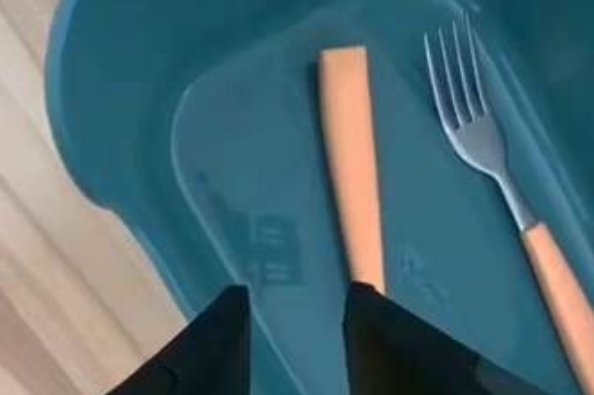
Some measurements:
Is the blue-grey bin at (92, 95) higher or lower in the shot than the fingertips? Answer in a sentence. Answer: In the shot, the blue-grey bin at (92, 95) appears higher than the fingertips.
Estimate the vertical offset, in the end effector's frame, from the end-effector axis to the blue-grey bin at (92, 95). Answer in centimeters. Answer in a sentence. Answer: The TCP, moving up or down in gripper coordinates to center on the blue-grey bin at (92, 95), needs to go 3.4 cm up.
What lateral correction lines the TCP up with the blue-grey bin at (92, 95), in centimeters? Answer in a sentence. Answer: Measured left/right from the fingertips, the blue-grey bin at (92, 95) sits 4.5 cm left.
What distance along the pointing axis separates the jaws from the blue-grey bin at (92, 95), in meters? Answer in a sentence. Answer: The gripper's remaining advance to be level with the blue-grey bin at (92, 95) is 0.033 m.
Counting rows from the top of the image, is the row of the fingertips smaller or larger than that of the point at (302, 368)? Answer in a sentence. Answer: The row number is smaller for the fingertips.
